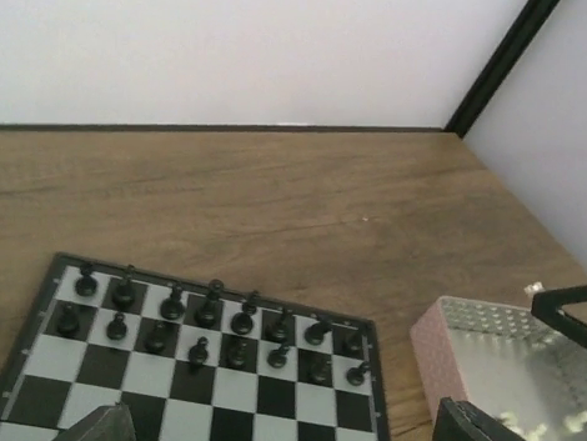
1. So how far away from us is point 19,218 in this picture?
Roughly 41.6 cm
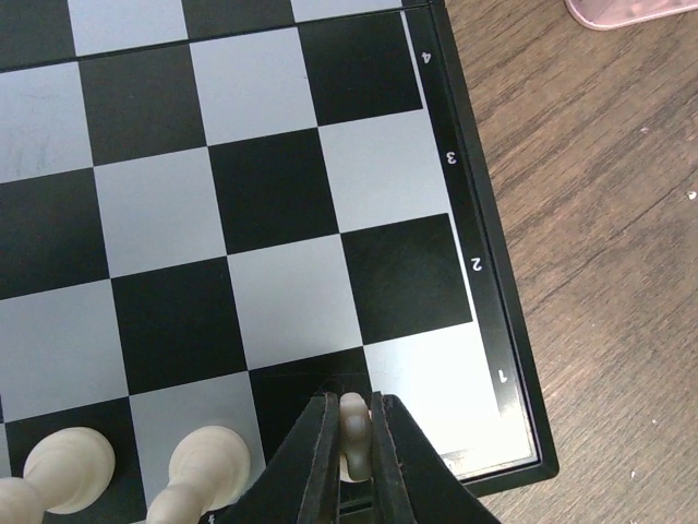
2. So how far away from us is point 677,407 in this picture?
Roughly 13.6 cm
